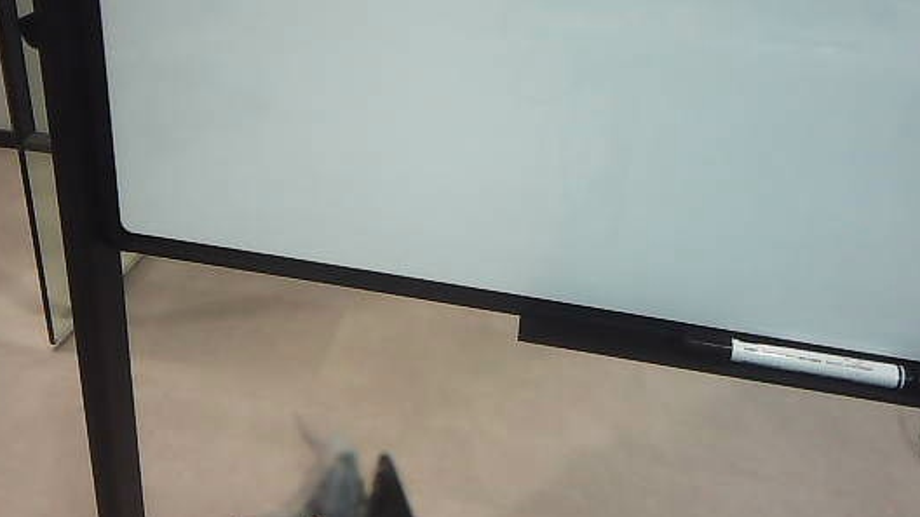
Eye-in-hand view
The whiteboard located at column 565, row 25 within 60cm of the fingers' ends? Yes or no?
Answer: yes
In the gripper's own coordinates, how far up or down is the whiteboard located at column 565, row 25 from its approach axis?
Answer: 7.4cm down
